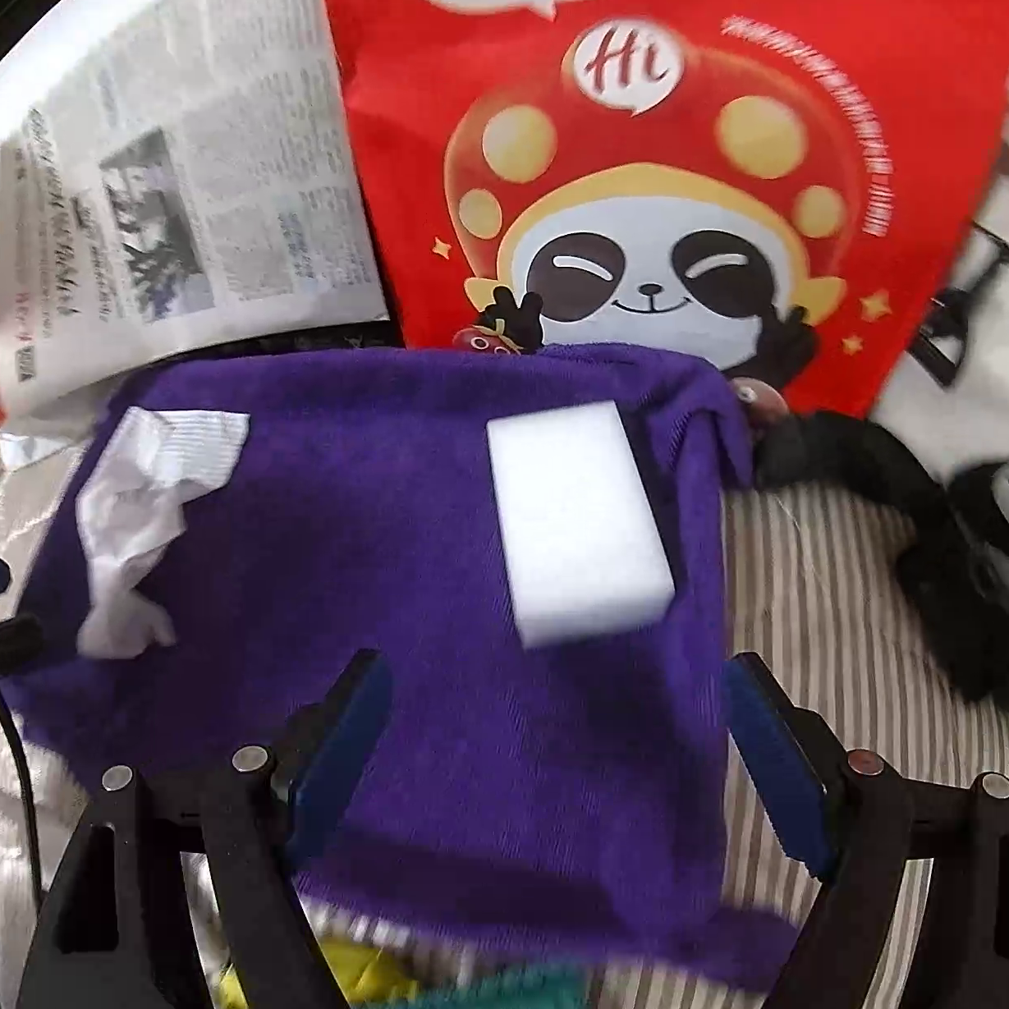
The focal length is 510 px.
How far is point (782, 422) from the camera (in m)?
0.205
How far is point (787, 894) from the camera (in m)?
0.127
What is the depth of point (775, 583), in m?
0.189
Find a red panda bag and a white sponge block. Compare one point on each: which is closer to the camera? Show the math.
Red panda bag: at (671, 171), depth ≈ 13.2 cm
White sponge block: at (577, 524), depth ≈ 16.3 cm
Depths: 13.2 < 16.3
Closer to the camera: red panda bag
